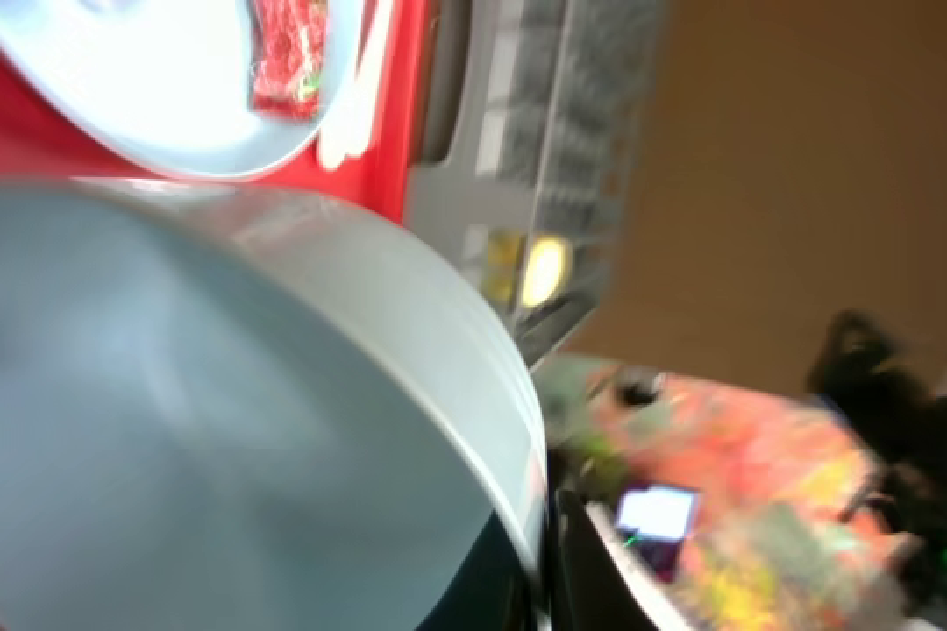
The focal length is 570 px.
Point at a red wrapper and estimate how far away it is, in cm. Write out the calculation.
Pixel: (281, 95)
Edges: (255, 58), (322, 59)
Size in pixels = √((322 - 255)² + (59 - 58)²) = 67 px
Actual size ≈ 3.2 cm
Distance = focal length · actual size / size in pixels = 570 · 3.2 / 67 = 27.2 cm
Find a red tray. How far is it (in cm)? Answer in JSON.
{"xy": [35, 146], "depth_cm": 18.0}
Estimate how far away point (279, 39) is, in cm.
25.4
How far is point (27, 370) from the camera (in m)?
0.114
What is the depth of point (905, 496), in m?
0.349
